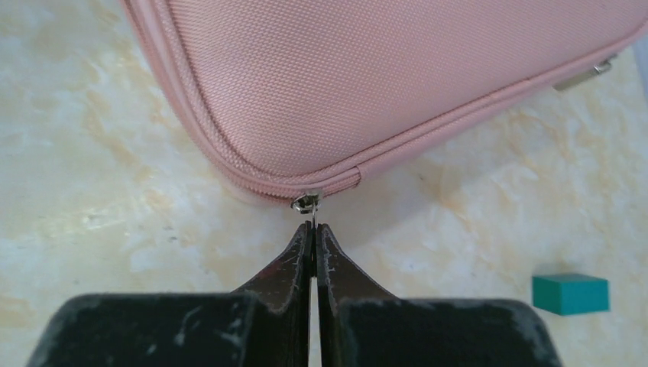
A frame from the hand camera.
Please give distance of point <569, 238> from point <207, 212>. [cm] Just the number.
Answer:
29.6
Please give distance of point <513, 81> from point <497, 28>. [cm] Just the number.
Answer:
2.6
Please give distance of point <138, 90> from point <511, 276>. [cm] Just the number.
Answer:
30.0
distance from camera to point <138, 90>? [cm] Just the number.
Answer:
19.7
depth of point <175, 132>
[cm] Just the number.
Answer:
20.1
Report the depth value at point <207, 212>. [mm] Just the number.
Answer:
204
